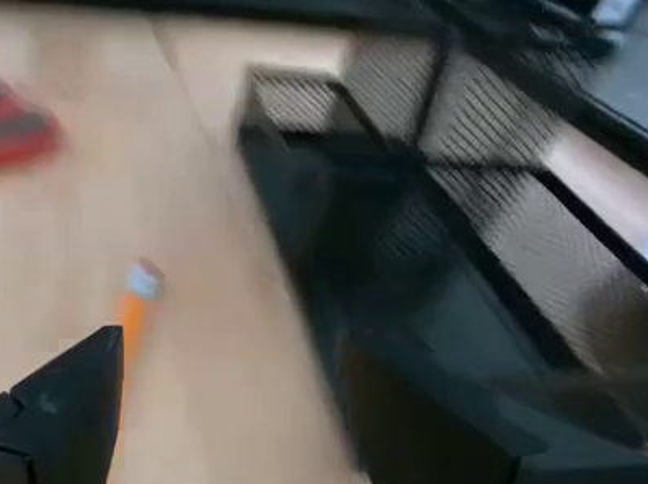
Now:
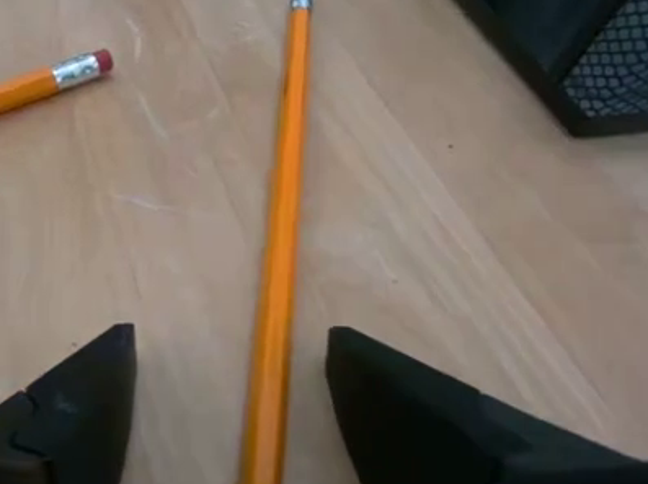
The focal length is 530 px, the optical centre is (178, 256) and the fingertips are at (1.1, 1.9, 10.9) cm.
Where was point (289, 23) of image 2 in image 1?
[129, 306]
